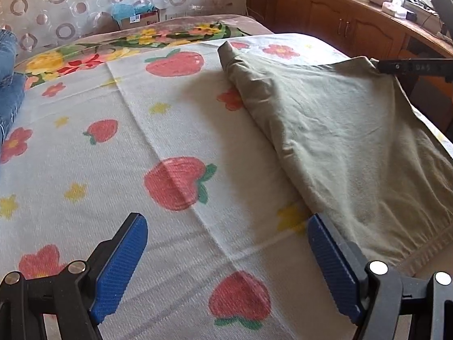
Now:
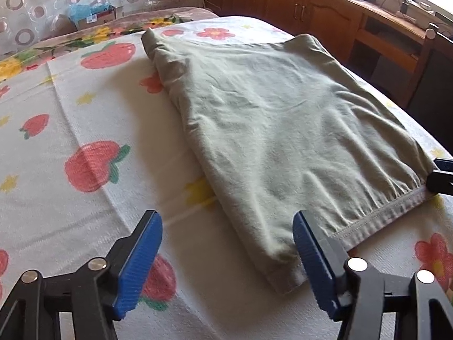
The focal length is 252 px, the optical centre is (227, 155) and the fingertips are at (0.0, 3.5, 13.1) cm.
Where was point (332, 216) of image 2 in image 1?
[406, 241]
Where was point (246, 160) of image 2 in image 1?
[339, 188]
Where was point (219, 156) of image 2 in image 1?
[318, 183]
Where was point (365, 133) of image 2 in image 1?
[424, 163]
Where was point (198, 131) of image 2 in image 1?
[295, 157]
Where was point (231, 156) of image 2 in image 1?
[328, 184]
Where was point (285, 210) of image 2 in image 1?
[371, 235]
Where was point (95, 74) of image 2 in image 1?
[165, 83]
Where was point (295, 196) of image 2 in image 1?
[375, 223]
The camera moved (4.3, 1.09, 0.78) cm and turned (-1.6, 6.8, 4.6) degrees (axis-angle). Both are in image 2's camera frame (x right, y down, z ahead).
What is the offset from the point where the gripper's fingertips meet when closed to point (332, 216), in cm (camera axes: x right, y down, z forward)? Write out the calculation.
Match in image 1: (406, 241)
Lens distortion: too large to triangulate
Estimated depth ~ 14.4 cm
Right of the camera ~ 6.5 cm
Down from the camera ~ 3.8 cm
From the fingertips = (right, down, depth) - fingertips = (6.5, 3.8, 14.4) - (0.0, 3.5, 13.1) = (6.5, 0.3, 1.3) cm
Would closing now pinch that exact spot? no
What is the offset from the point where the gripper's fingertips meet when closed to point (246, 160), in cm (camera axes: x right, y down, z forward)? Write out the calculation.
Match in image 1: (339, 188)
Lens distortion: too large to triangulate
Estimated depth ~ 16.1 cm
Right of the camera = (x - centre x) * depth / focal length = (246 - 227) * 16.1 / 252 = 1.2 cm
Down from the camera = (y - centre y) * depth / focal length = (160 - 155) * 16.1 / 252 = 0.3 cm
From the fingertips = (right, down, depth) - fingertips = (1.2, 0.3, 16.1) - (0.0, 3.5, 13.1) = (1.2, -3.2, 3.0) cm
Would closing now pinch that exact spot? no
